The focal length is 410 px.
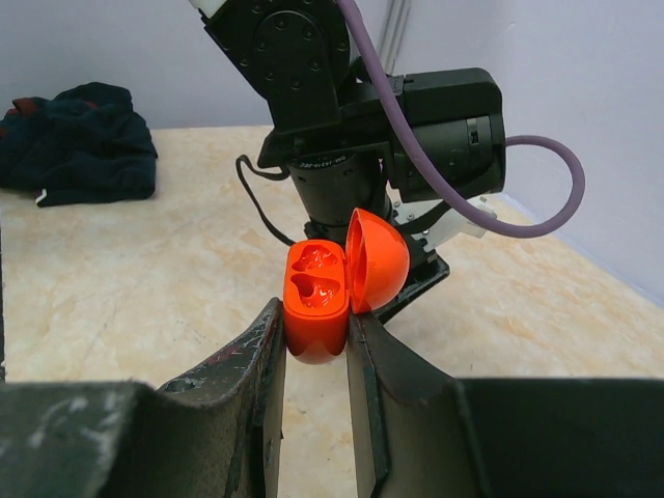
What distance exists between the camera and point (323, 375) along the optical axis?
35.3cm

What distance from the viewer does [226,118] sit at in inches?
30.82

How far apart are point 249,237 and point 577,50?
0.540m

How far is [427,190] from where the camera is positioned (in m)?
0.230

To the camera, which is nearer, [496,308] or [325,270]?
[325,270]

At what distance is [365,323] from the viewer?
0.385 ft

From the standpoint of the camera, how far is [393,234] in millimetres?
129

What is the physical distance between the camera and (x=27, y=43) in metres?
0.570

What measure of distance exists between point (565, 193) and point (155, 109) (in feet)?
2.304

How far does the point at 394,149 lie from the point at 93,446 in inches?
8.23

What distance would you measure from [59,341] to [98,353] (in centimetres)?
3.3

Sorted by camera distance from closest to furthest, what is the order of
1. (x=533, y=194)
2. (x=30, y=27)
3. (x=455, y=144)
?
(x=455, y=144)
(x=30, y=27)
(x=533, y=194)

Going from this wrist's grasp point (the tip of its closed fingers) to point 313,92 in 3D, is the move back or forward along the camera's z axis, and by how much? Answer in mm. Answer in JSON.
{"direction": "forward", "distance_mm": 51}

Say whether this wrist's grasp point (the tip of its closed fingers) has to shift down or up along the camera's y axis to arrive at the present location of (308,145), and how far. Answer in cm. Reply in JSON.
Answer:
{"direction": "up", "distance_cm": 7.9}

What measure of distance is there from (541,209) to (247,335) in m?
0.689

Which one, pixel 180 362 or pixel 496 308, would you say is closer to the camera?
pixel 180 362

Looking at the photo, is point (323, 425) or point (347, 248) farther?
point (323, 425)

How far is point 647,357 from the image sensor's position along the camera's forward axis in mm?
457

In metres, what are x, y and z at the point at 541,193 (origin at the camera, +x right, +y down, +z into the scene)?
(0.349, -0.098, 0.674)

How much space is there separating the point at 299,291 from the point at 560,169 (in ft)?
2.121

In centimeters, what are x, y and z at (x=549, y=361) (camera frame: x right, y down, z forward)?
(22.7, 11.4, 42.1)

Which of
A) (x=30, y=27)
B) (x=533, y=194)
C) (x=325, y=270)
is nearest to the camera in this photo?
(x=325, y=270)

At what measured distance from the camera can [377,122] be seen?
21.6 centimetres

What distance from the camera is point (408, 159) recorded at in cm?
21.9

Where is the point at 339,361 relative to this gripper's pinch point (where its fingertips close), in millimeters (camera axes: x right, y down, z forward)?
(11, 79, 219)

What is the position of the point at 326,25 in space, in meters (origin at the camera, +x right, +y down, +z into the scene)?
(-0.003, -0.105, 0.186)

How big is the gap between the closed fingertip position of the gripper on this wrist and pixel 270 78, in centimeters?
12.0
